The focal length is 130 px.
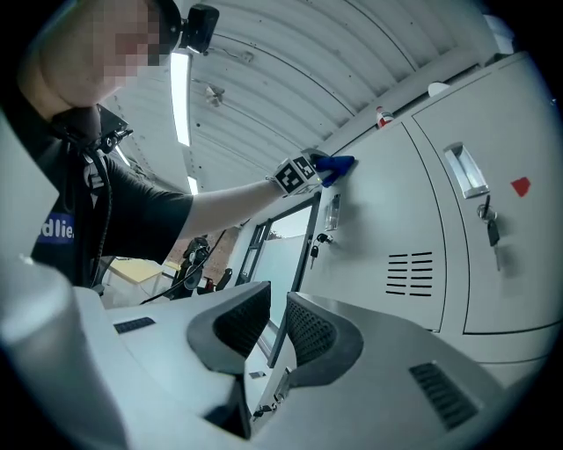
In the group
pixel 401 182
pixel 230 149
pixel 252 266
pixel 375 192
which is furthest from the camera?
pixel 252 266

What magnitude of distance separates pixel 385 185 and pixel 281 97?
1.427 metres

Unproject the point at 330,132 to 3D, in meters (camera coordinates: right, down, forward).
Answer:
(0.537, -0.979, 1.248)

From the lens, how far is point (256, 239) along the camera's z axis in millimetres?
3575

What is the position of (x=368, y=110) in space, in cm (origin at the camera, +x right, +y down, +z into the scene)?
(75.2, -96.5, 82.5)

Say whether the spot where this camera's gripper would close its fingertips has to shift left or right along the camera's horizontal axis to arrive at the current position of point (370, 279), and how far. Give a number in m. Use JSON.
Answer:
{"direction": "right", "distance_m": 0.154}

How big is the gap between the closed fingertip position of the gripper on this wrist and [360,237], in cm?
20.9

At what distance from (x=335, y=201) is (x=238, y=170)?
229.5 cm

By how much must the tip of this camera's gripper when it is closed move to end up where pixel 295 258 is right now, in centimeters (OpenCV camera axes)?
(20.4, 47.2, 172.6)

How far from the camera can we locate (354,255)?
0.233 metres

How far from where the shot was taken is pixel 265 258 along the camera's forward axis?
266.0 centimetres

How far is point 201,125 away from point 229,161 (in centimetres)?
74.1

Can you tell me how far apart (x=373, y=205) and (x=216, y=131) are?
210.3cm

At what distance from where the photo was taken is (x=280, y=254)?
2.227m

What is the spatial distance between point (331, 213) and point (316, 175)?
113 millimetres

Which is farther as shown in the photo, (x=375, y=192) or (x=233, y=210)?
(x=233, y=210)

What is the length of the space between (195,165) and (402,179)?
3.188 m

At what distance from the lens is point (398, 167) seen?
0.673 feet

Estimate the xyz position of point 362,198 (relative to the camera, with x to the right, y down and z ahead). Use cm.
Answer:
(18.3, -5.3, 26.9)

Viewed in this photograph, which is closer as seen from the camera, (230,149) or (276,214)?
(230,149)

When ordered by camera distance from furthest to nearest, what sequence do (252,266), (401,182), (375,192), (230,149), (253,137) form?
(252,266) > (230,149) > (253,137) > (375,192) > (401,182)

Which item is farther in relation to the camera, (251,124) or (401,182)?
(251,124)

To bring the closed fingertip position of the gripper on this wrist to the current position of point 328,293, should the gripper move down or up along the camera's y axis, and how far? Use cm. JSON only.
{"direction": "down", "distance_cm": 9.4}

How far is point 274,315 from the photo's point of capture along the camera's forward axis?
5.302 feet

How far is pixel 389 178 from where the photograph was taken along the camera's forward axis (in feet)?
0.721

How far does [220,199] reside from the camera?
0.981ft

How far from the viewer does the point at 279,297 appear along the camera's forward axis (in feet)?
5.703
